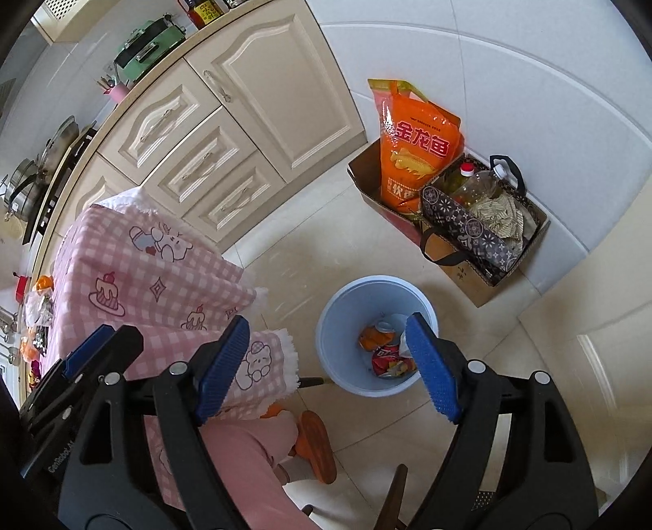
Is the gap between the camera and the point at (287, 413) smaller than 30 cm?
[A] Yes
[B] No
B
Which of the point at (307, 130) and the point at (313, 182) is the camera farther from?
[A] the point at (313, 182)
[B] the point at (307, 130)
A
whether the point at (276, 311) is farther from the viewer than the point at (119, 198)
[A] Yes
[B] No
A
How far away does the point at (305, 269) sit from the point where this was shot?
[A] 391.5 cm
[B] 189.6 cm
[C] 91.8 cm
[D] 808.3 cm
C
Need depth of the point at (146, 334) from the camera.
[A] 36.3 cm
[B] 20.2 cm
[C] 65.4 cm
[D] 11.2 cm
B
For the log: distance between the point at (305, 269) and the point at (276, 311)?
[A] 18.7 cm
[B] 26.4 cm
[C] 13.2 cm
A
